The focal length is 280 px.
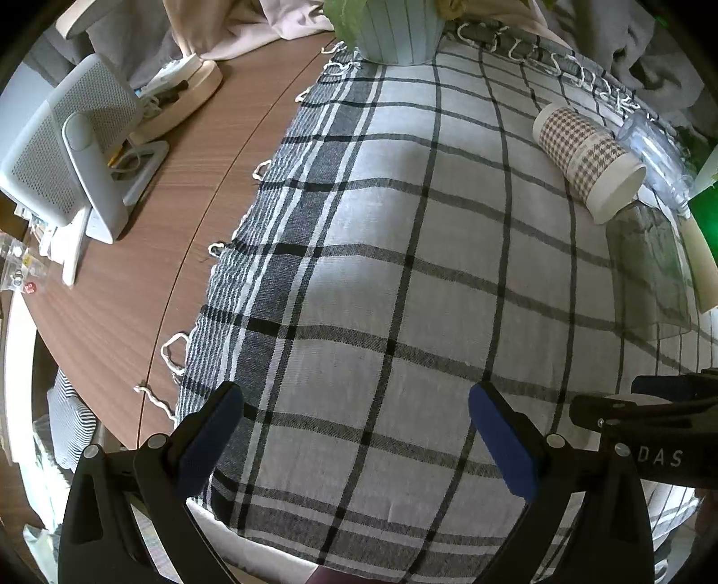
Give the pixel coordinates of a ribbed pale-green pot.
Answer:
(395, 32)

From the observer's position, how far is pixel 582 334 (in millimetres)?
137

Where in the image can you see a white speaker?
(62, 148)

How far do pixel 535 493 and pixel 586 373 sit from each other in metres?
0.134

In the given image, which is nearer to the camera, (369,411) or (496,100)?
(369,411)

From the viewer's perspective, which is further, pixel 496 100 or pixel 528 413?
pixel 496 100

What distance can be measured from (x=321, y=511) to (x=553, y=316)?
0.187 m

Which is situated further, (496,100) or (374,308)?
(496,100)

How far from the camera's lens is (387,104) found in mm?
201

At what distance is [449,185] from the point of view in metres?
0.171

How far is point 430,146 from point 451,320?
0.135 m

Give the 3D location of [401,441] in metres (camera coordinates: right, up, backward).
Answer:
(0.025, -0.075, -0.138)

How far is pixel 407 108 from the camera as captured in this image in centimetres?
19.7

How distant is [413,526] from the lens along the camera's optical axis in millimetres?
123

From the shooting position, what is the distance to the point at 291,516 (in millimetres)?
131

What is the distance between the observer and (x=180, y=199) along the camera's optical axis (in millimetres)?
208

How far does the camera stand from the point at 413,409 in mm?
141

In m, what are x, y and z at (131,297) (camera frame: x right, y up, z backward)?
(-0.204, 0.007, -0.189)

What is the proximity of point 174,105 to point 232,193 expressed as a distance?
0.205m

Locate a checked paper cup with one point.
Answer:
(588,160)

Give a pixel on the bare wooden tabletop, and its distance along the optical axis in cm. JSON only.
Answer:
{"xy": [148, 279], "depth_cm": 19.0}
